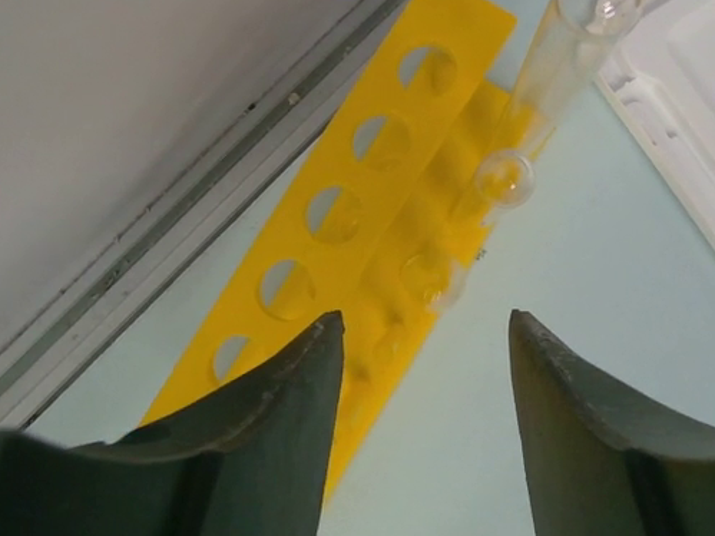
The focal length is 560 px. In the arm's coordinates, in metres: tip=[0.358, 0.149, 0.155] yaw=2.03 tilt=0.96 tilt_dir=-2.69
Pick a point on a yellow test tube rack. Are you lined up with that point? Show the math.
Yellow test tube rack: at (383, 205)
Where the gripper would land if lowered vertically: (424, 281)
Error right in the picture ≈ -0.014 m
Error up in the picture ≈ 0.029 m
Picture right, in the arm's axes = (cos(yaw), sin(yaw)) = (cos(2.03), sin(2.03)) = (-0.443, 0.896)
Picture up, in the arm's axes = (-sin(yaw), cos(yaw)) = (-0.896, -0.443)
Move = error right · picture right + error up · picture up = -0.014 · (-0.443, 0.896) + 0.029 · (-0.896, -0.443) = (-0.020, -0.025) m
Target = tip + move = (0.358, 0.149) + (-0.020, -0.025) = (0.338, 0.124) m
Length of the move = √((-0.020)² + (-0.025)²) = 0.032 m
Lined up (within 0.02 m)? 0.032 ≥ 0.02, so no
